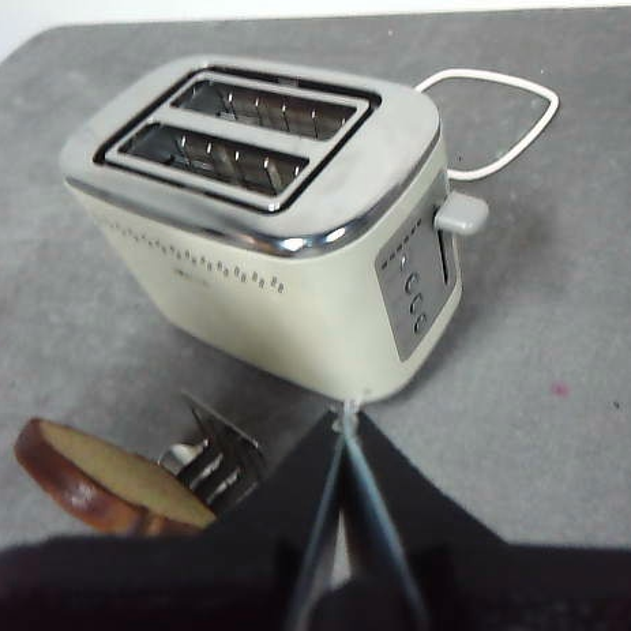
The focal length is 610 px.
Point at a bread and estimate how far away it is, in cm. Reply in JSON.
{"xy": [113, 488], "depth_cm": 29.8}
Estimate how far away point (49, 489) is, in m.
0.29
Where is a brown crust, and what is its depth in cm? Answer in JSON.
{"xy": [70, 487], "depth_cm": 28.6}
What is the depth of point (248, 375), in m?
0.49
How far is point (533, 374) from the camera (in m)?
0.44
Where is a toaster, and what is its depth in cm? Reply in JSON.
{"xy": [277, 202], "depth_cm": 33.0}
